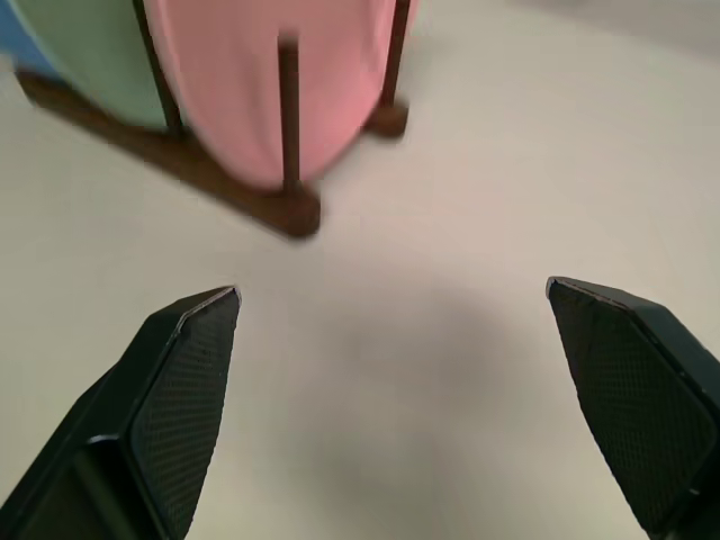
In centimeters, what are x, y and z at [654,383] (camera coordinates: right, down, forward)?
(4.6, 1.7, 6.7)

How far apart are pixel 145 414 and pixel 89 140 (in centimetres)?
26.2

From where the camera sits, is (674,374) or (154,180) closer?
(674,374)

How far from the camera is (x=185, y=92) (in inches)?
6.22

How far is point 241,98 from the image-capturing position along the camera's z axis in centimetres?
18.6

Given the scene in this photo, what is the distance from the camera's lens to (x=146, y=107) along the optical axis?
234mm

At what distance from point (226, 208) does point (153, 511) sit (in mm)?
185

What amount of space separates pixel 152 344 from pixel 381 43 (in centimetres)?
25.2

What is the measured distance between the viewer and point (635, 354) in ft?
0.23

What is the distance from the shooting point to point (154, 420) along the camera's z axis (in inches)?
2.41

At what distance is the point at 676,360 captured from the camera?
0.06 metres

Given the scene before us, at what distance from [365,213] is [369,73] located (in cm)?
9.6

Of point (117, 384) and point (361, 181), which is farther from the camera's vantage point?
point (361, 181)

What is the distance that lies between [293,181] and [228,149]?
38mm

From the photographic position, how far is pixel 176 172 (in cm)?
23.9

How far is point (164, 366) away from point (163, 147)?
0.21 m

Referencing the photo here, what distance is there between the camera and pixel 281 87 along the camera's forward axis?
0.586ft

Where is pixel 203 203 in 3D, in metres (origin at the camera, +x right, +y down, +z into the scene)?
(-0.079, -0.035, 0.232)

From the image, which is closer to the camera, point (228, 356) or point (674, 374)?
point (674, 374)

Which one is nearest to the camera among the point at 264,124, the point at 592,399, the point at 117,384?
the point at 117,384

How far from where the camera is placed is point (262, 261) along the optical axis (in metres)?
0.21

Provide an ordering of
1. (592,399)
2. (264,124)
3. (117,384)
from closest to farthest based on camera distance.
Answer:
(117,384)
(592,399)
(264,124)

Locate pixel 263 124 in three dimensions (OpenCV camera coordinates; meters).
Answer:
(-0.042, -0.067, 0.205)
